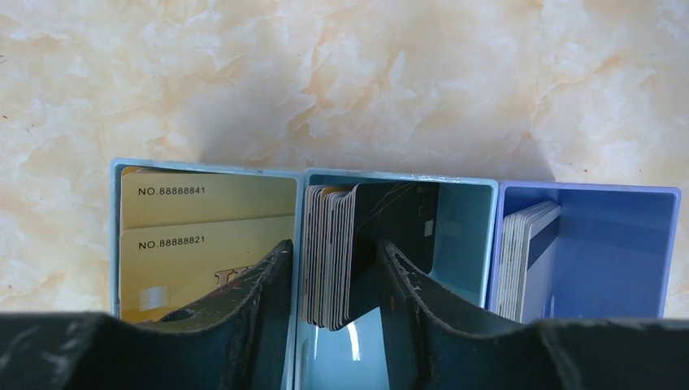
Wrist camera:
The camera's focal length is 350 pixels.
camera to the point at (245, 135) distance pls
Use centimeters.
20.2 cm, roughly.
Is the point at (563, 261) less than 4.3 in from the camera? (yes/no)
No.
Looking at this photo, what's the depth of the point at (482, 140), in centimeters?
Around 20.5 cm.
